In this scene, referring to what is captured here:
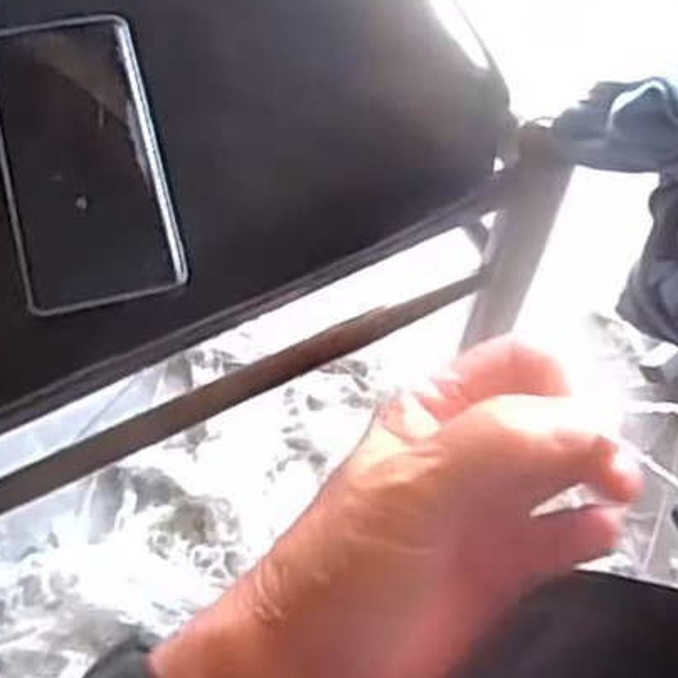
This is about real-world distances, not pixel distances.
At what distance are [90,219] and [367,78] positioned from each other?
0.172 m

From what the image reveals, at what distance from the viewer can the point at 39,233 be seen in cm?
55.4

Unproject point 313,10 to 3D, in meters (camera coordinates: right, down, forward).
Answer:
(-0.014, -0.181, 0.624)

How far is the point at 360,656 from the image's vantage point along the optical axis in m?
0.323

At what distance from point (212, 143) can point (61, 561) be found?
0.448 metres

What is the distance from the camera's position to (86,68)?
0.586 meters

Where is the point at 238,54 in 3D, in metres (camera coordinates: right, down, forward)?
(-0.054, -0.151, 0.604)

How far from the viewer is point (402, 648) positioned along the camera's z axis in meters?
0.328

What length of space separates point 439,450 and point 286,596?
5.6 cm

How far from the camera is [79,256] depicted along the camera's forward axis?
55.1 centimetres

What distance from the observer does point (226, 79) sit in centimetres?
59.8

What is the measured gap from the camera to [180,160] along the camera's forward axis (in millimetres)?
576

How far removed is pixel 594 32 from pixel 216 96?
25.67 inches

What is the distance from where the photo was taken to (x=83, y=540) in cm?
92.1

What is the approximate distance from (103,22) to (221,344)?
418 millimetres

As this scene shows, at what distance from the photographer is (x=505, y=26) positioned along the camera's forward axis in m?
1.147

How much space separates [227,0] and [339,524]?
1.263 ft

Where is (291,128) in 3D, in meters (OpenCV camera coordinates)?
(-0.025, -0.111, 0.602)
